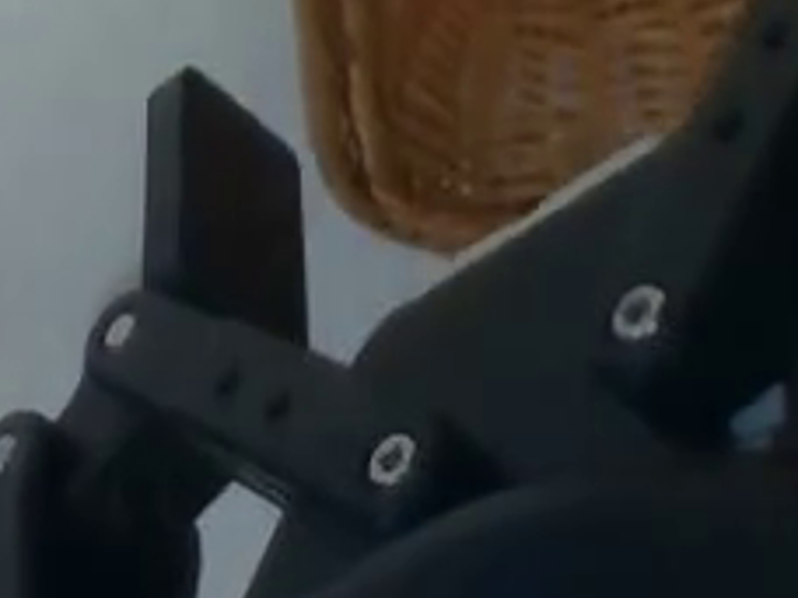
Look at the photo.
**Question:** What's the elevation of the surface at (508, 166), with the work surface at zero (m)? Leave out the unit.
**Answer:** 0.051

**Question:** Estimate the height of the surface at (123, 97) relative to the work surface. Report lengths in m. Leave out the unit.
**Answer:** 0.000

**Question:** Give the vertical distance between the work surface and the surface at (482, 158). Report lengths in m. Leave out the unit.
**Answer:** 0.050

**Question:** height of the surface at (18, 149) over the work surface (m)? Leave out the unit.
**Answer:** 0.000

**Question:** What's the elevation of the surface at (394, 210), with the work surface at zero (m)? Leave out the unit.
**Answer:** 0.068

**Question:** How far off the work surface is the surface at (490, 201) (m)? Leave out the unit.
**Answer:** 0.059

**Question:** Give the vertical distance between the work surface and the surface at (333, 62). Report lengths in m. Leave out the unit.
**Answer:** 0.066

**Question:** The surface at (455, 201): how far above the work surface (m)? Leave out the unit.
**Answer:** 0.061

